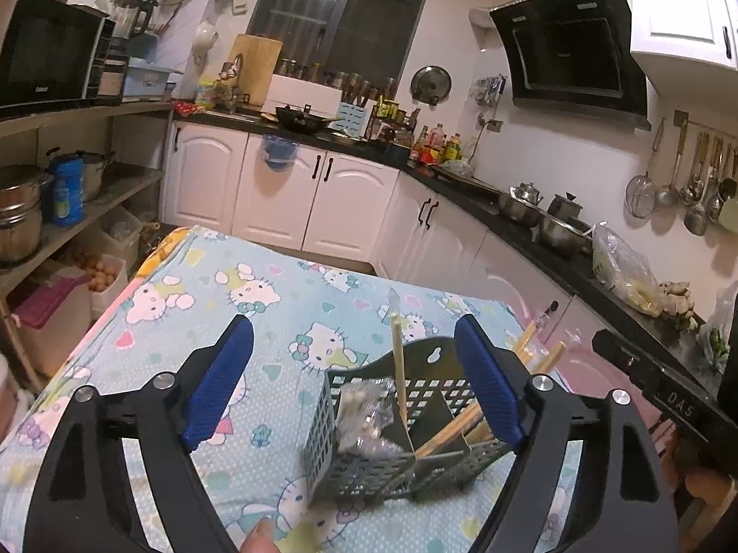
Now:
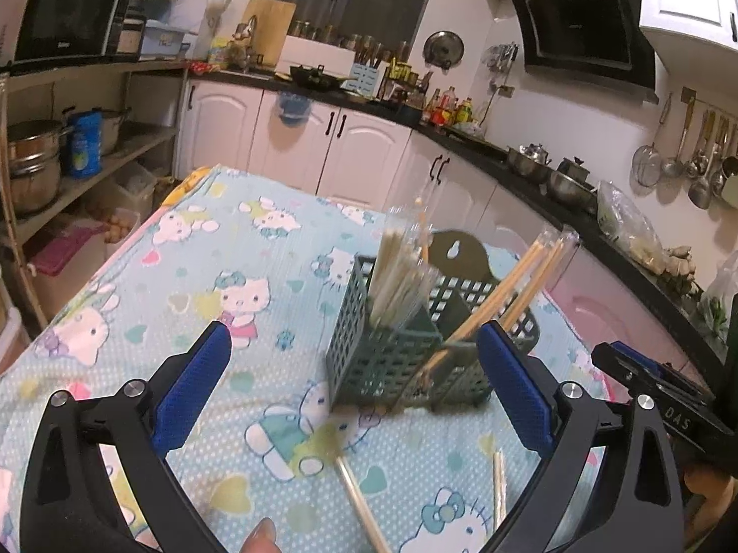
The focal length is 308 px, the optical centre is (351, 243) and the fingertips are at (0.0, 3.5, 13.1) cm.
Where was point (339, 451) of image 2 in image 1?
[316, 546]
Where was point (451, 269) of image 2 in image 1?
[431, 373]
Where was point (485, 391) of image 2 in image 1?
[470, 477]
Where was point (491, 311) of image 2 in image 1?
[473, 417]
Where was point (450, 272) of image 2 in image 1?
[431, 376]
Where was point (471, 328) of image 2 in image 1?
[452, 434]
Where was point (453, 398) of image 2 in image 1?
[436, 486]
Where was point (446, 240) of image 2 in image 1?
[426, 347]
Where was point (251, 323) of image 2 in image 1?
[226, 417]
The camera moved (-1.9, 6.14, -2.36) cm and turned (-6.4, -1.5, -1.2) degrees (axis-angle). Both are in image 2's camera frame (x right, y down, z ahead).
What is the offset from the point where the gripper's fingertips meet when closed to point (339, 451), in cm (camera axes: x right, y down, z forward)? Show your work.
Match in image 1: (316, 546)
Lens distortion: too large to triangulate
Estimated depth ≈ 20.8 cm
Right of the camera ≈ -1.0 cm
Down from the camera ≈ 17.0 cm
From the fingertips = (right, down, depth) - fingertips = (-1.0, 17.0, 20.8) - (0.0, 3.5, 13.1) = (-1.0, 13.5, 7.7) cm
Would closing now pinch that exact spot? no
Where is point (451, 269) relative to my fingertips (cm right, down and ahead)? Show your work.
Match in image 1: (431, 373)
Lens distortion: too large to triangulate
Estimated depth ≈ 27.5 cm
Right of the camera ≈ 9.2 cm
Down from the camera ≈ 2.4 cm
From the fingertips = (right, down, depth) - fingertips = (9.2, 2.4, 27.5) - (0.0, 3.5, 13.1) = (9.2, -1.1, 14.4) cm
Would closing now pinch that exact spot? no
